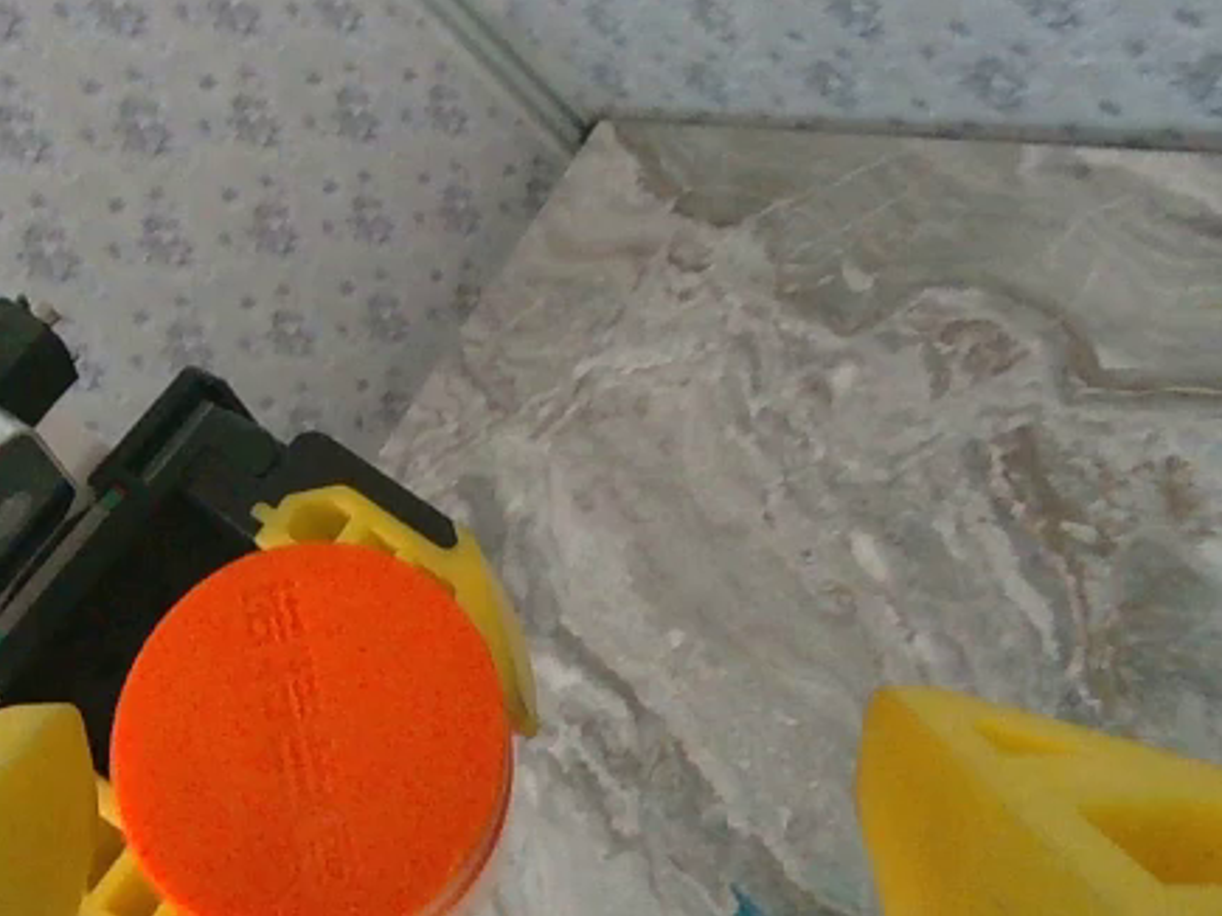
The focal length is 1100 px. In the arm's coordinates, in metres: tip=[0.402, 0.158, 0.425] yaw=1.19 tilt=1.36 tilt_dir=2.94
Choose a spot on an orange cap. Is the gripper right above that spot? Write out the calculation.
Orange cap: at (310, 768)
Spot straight below the gripper: below the image
Gap right in the image ≈ -0.038 m
Gap up in the image ≈ 0.017 m
Image right, in the arm's axes = (cos(yaw), sin(yaw)) = (cos(1.19), sin(1.19)) = (0.372, 0.928)
Image up, in the arm's axes = (-sin(yaw), cos(yaw)) = (-0.928, 0.372)
Move = gap right × image right + gap up × image up = -0.038 × (0.372, 0.928) + 0.017 × (-0.928, 0.372) = (-0.030, -0.029) m
Target = tip + move = (0.402, 0.158) + (-0.030, -0.029) = (0.372, 0.129) m
Length of the move = √((-0.030)² + (-0.029)²) = 0.042 m
Lined up (within 0.02 m)? 0.042 ≥ 0.02, so no
